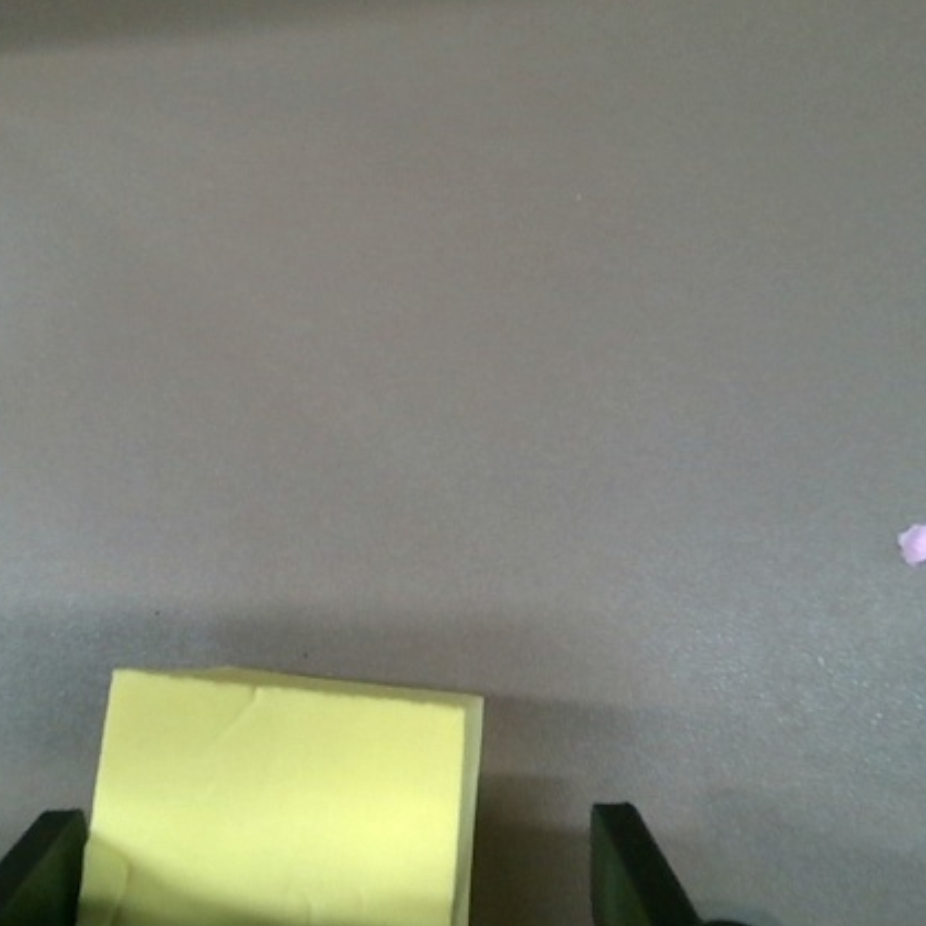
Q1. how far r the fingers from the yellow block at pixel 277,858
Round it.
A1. Estimated at 3 cm.

